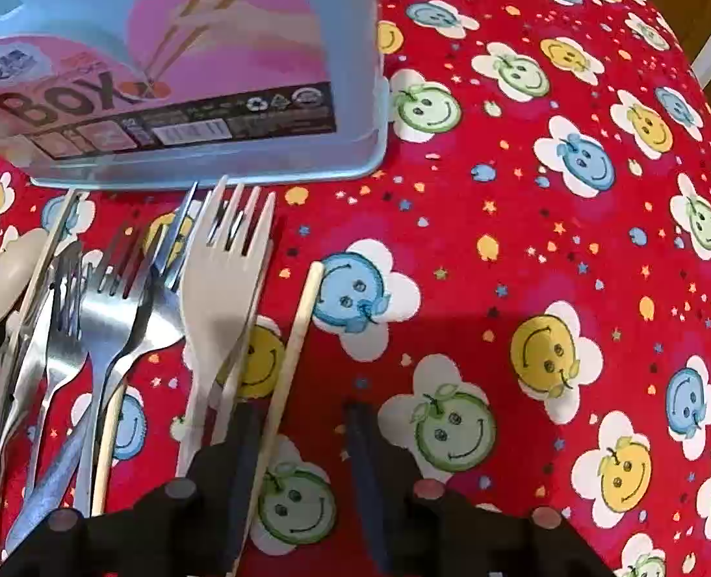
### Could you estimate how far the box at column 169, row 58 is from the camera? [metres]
~0.084 metres

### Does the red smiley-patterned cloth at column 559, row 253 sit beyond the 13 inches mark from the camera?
no

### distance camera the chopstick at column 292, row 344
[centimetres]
~13.2 centimetres

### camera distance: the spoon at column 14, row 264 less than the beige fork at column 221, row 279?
no

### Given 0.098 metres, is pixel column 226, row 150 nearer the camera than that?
no

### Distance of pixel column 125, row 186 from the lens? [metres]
~0.154 metres

